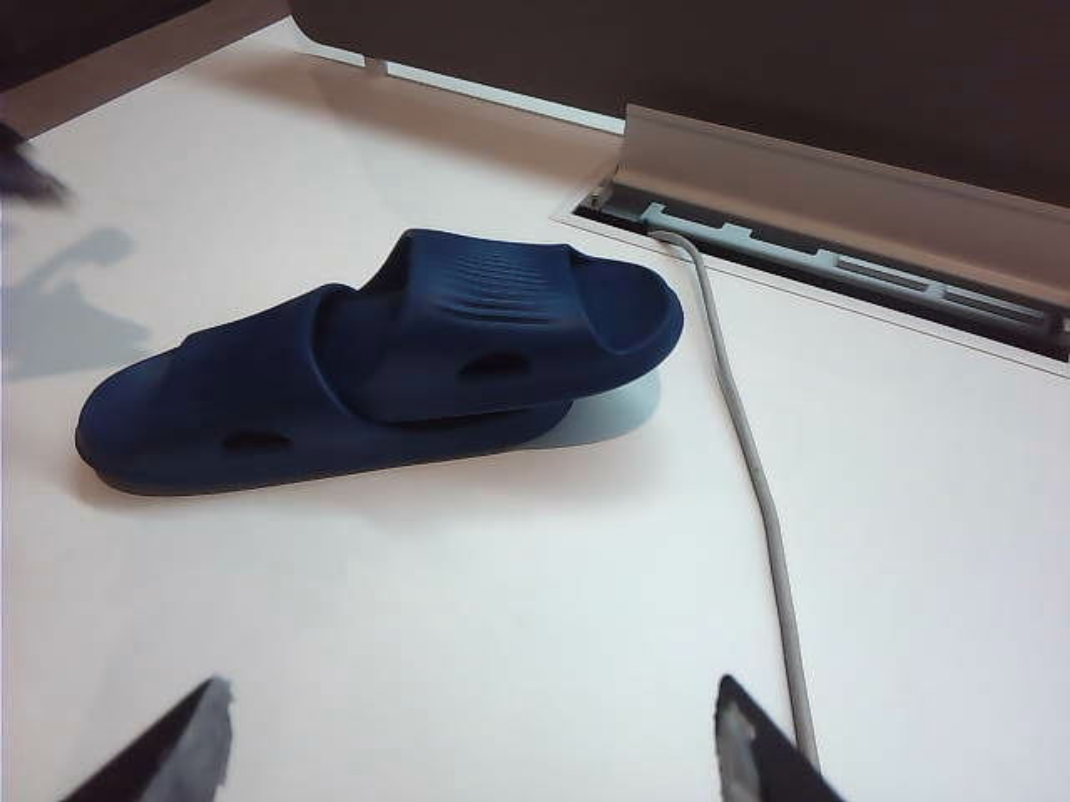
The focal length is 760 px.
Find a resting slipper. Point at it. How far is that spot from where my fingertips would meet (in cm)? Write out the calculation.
Where the fingertips would meet: pixel (473, 694), depth ≈ 9.6 cm
Resting slipper: pixel (288, 393), depth ≈ 40.0 cm
Forward = object depth - fingertip depth = 40.0 - 9.6 = 30.4 cm
Right of the fingertips ≈ -12.6 cm
Down from the fingertips ≈ -4.0 cm
Distance = √(forward² + right² + down²) = √(30.4² + (-12.6)² + (-4.0)²) = 33.1 cm
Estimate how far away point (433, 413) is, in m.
0.412
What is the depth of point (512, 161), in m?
0.700
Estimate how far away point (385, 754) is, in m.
0.332
